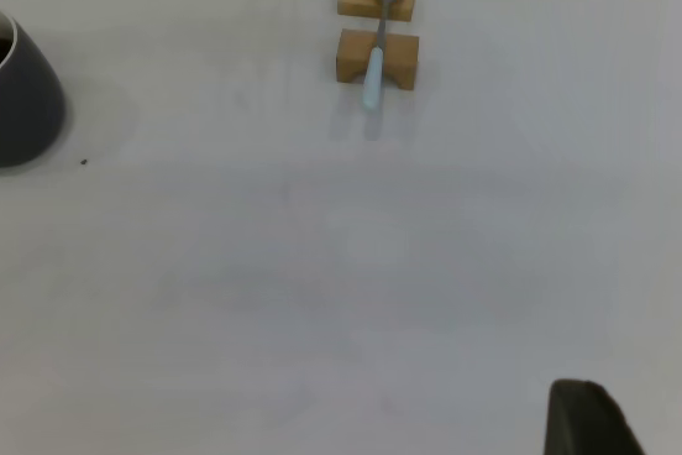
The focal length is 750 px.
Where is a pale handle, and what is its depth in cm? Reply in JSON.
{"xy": [372, 87], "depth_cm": 56.5}
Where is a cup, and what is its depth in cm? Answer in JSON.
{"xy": [12, 93], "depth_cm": 50.8}
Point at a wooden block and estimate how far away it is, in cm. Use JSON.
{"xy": [358, 0], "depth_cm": 62.0}
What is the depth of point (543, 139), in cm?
56.7
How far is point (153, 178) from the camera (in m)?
0.55
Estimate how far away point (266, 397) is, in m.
0.47
